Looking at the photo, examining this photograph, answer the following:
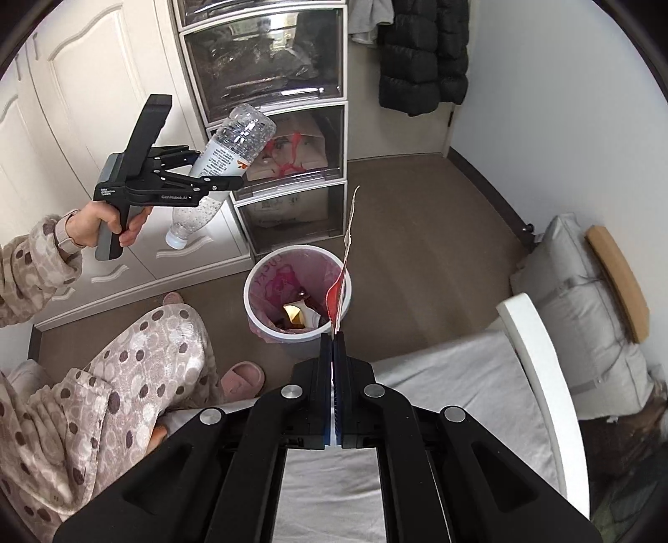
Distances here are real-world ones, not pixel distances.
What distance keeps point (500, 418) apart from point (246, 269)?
0.917 meters

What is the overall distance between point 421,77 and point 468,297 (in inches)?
34.50

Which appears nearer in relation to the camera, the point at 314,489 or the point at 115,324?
the point at 314,489

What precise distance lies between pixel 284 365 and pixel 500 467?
79.3 cm

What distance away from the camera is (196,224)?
277 millimetres

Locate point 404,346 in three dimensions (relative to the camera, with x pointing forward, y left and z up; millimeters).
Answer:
(797, -247, -218)

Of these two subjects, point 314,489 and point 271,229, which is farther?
point 271,229

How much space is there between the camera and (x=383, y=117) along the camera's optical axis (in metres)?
1.103

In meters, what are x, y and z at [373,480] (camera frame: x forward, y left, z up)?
(0.253, -0.058, -0.257)

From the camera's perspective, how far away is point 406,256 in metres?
0.989

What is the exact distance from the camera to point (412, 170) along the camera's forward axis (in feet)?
4.256

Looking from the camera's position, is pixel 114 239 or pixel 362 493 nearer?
pixel 114 239

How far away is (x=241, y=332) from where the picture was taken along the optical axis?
0.845 meters

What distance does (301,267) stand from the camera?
70.1 centimetres

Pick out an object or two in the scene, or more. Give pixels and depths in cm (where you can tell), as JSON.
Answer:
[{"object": "tall drawer tower", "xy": [287, 176], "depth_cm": 79.3}, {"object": "bed", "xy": [439, 368], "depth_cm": 32.8}, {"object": "slipper", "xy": [244, 378], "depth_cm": 72.3}, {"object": "white cupboard", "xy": [84, 95]}, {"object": "bin", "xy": [267, 331], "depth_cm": 52.8}, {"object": "spotted robe", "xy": [137, 368]}]

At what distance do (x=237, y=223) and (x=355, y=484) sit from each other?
0.774m

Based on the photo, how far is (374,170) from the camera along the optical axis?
129.5 cm

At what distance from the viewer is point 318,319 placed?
67.4 centimetres
